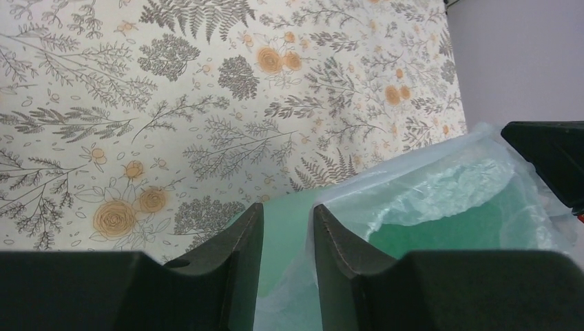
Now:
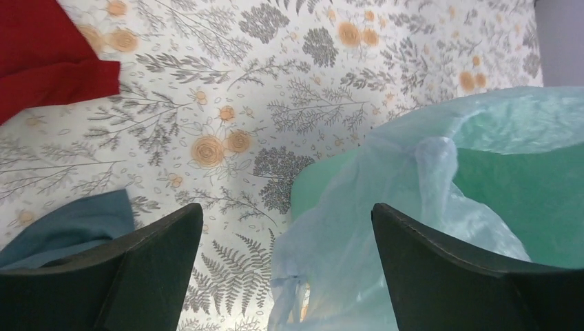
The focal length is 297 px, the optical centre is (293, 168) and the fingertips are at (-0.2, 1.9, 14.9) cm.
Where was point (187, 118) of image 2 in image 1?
[83, 184]
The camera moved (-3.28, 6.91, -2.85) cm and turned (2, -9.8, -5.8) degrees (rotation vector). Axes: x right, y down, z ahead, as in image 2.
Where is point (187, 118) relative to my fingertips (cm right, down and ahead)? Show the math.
In image 1: (83, 184)
Lens distortion: small
Without the rotation = (83, 184) rotated by (-2, 9.8, 5.8) degrees = (150, 175)
Disparity in y = 175 - 118 = 57 px
Pixels from centre = 175 - 168 = 7 px
Depth = (focal length * move down - pixels from centre * move ahead) / disparity = (297 * 6.91 - 7 * (-2.85)) / 57 = (2052.27 - (-19.95)) / 57 = 2072.22 / 57 = 36.4 cm
Right of the camera = (x - centre x) * depth / focal length = (187 - 293) * 36.4 / 297 = -13.0 cm
Down from the camera = (y - centre y) * depth / focal length = (118 - 168) * 36.4 / 297 = -6.1 cm
Offset = (right, down, depth) - fingertips = (-13.0, -6.1, 36.4) - (-0.2, 1.9, 14.9) = (-12.8, -8.0, 21.5) cm
Between the fingers? no
